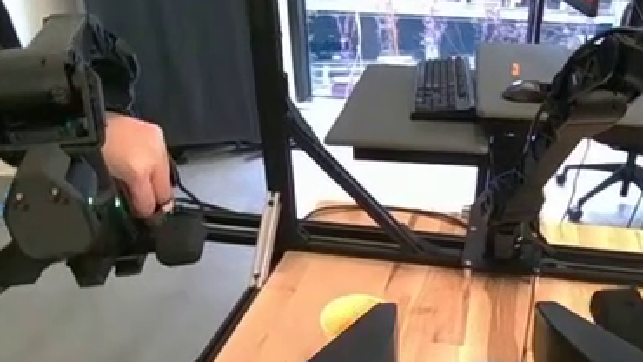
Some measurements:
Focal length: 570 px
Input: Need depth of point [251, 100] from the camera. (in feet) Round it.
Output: About 11 feet.
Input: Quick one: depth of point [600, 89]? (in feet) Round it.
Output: About 2 feet.
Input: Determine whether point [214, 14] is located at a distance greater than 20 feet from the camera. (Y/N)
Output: N
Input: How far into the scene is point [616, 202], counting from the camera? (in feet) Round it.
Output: Its depth is about 9 feet.
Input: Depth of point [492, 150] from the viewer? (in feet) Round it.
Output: Approximately 4 feet.
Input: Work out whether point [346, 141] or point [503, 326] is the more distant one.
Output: Point [346, 141].
